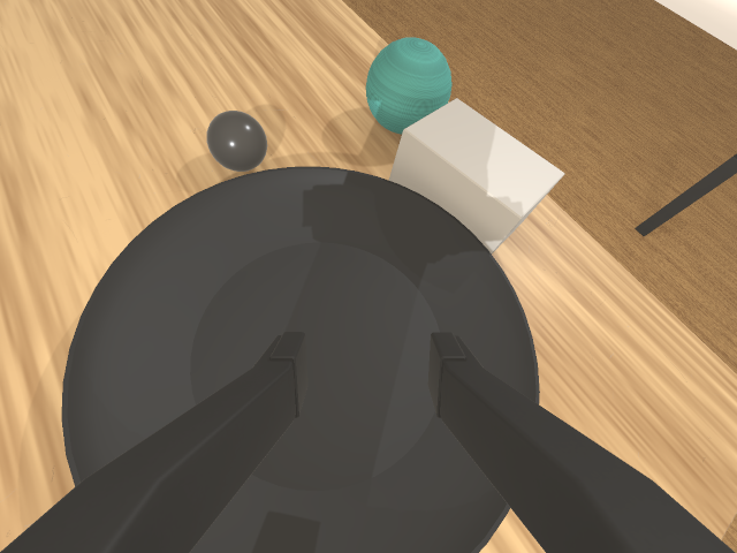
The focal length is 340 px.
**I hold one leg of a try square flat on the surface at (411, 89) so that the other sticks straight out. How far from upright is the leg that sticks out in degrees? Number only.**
60

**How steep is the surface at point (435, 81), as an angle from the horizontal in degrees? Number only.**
50

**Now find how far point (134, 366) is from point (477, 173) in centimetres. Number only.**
20.8

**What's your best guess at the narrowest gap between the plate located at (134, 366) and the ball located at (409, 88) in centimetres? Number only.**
6.4

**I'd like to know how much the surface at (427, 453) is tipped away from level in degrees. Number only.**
26

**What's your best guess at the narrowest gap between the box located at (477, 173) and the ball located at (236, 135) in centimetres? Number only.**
8.7

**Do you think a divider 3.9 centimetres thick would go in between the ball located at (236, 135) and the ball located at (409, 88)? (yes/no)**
yes

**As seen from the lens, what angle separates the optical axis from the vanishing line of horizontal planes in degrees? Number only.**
59

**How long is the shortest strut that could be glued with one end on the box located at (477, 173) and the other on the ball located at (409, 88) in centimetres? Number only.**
1.0

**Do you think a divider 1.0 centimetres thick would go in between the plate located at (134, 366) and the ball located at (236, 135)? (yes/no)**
yes

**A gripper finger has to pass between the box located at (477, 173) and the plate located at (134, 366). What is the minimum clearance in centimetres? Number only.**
0.7

